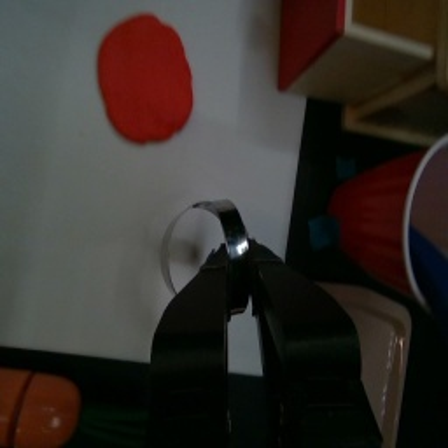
How far should the jaws open to grab the flat red dough disc at <146, 79>? No need to be exact. -> 3 inches.
Range to the flat red dough disc at <146, 79>? No need to be exact. -> 9 inches.
Calculate the distance from the flat red dough disc at <146, 79> to the orange toy at <35, 406>. No need to be exact. -> 8 inches.
Tell me the distance from the viewpoint to the orange toy at <35, 406>. No need to be exact. -> 8 inches.
